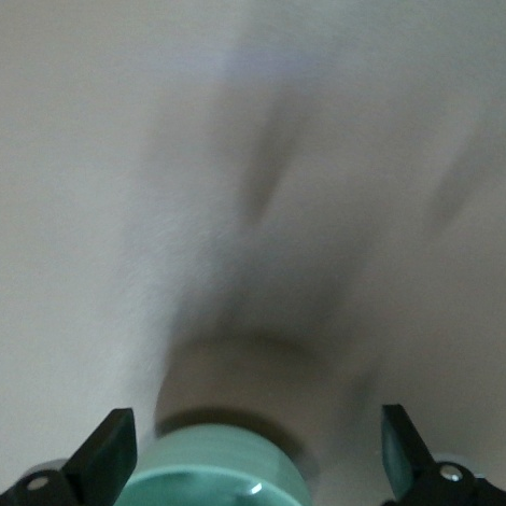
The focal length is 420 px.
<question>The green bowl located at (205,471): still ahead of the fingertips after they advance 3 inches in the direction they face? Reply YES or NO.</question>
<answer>NO</answer>
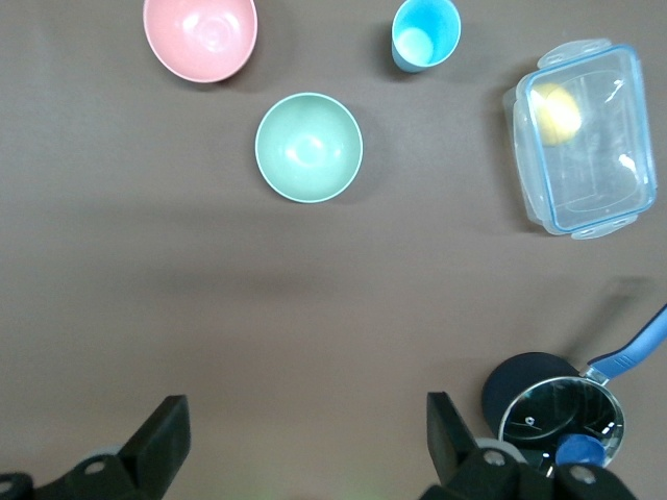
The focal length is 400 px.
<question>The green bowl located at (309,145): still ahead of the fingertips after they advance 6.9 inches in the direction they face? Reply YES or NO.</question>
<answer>YES</answer>
